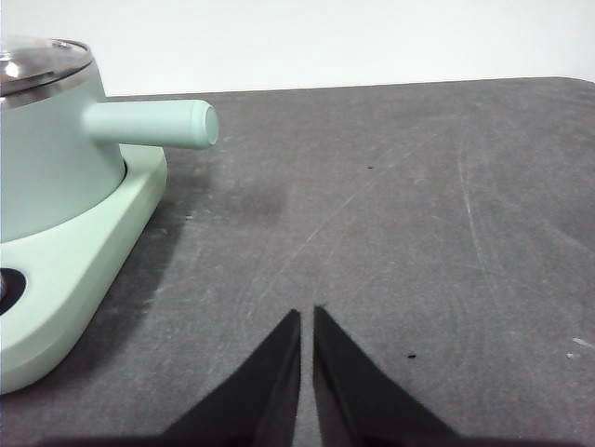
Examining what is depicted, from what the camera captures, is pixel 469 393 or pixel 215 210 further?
pixel 215 210

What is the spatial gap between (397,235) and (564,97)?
1.482 feet

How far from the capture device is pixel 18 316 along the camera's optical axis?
8.38 inches

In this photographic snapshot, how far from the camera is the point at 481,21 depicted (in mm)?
642

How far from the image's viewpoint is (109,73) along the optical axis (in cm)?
68.3

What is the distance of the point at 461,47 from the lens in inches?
26.05

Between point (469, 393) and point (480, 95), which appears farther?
point (480, 95)

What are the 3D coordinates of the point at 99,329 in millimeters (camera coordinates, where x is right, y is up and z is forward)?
(-134, -70, 276)

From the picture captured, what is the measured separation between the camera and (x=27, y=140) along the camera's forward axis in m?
0.25

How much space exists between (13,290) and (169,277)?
105 mm

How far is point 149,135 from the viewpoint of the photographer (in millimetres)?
276

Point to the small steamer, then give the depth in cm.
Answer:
[46, 158], 26.0 cm

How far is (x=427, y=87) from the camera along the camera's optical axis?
68.7 cm

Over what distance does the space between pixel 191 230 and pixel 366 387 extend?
309 mm

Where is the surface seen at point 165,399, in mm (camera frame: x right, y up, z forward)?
(-77, -98, 233)

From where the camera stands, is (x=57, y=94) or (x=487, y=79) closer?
(x=57, y=94)

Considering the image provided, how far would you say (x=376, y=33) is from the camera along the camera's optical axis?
2.136 feet

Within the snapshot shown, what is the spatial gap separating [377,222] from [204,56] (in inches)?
18.02
